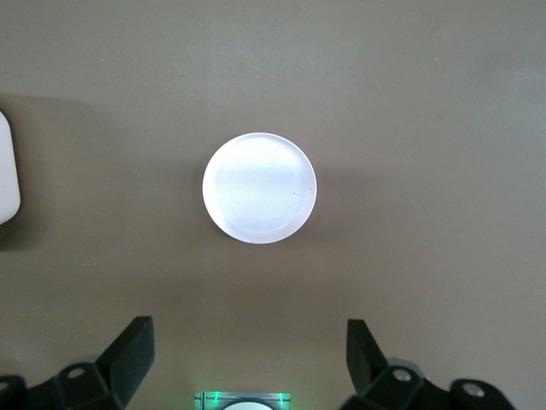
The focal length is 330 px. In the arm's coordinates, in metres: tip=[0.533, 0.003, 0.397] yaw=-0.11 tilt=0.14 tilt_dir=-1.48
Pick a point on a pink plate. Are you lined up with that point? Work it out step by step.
Pink plate: pixel (259, 188)
Spot straight below the gripper: (259, 183)
Gap right in the image ≈ 0.000 m
Gap up in the image ≈ -0.008 m
Image right, in the arm's axes = (cos(yaw), sin(yaw)) = (cos(-0.11), sin(-0.11)) = (0.994, -0.110)
Image up, in the arm's axes = (-sin(yaw), cos(yaw)) = (0.110, 0.994)
Move = gap right × image right + gap up × image up = 0.000 × (0.994, -0.110) + (-0.008) × (0.110, 0.994) = (-0.001, -0.008) m
Goal = tip + move = (0.533, 0.003) + (-0.001, -0.008) = (0.532, -0.005) m
Length of the move = √((-0.001)² + (-0.008)²) = 0.008 m
Lined up (within 0.02 m)? 0.008 < 0.02, so yes
